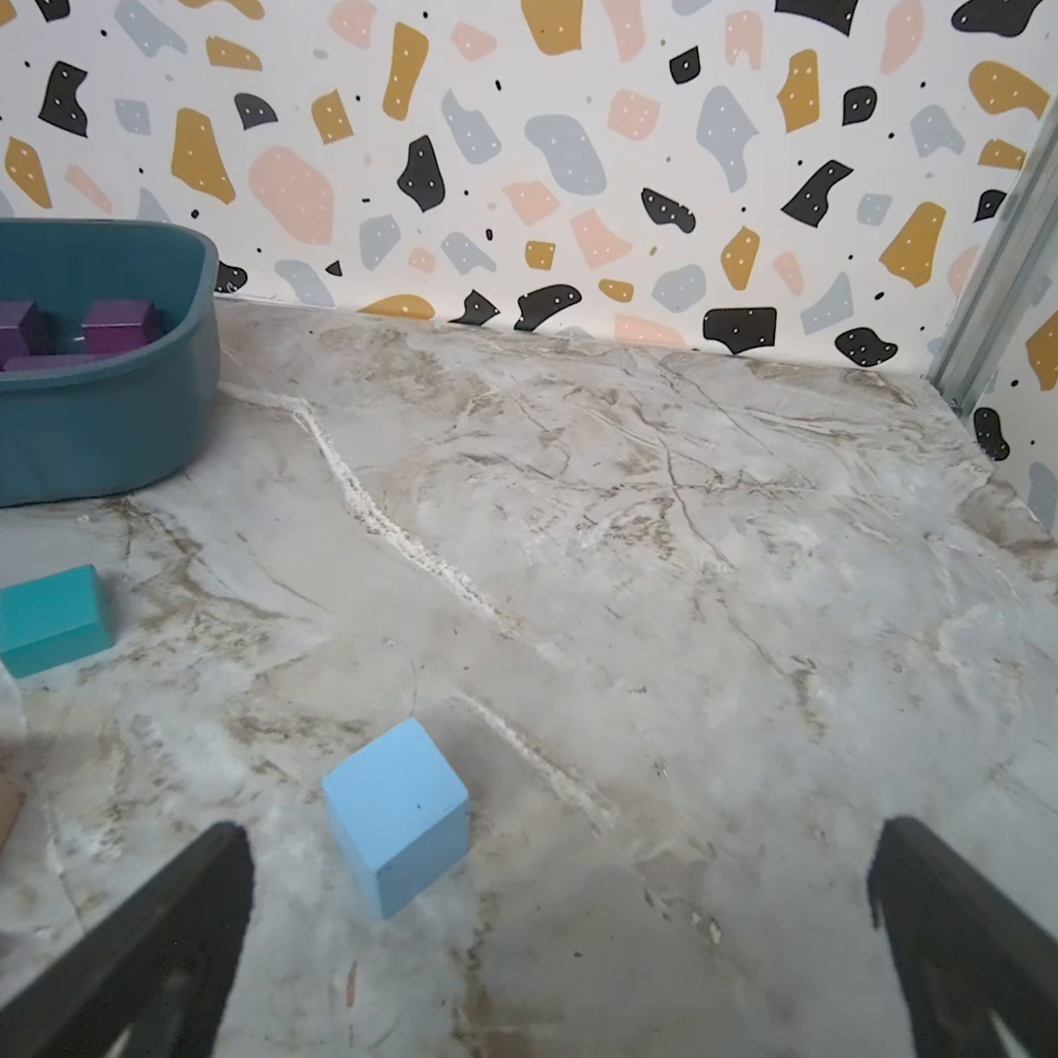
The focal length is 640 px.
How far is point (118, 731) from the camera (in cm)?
20.4
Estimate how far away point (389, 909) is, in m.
0.171
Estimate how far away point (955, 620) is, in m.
0.281
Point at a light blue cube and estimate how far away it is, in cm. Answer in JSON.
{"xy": [398, 817], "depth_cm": 16.4}
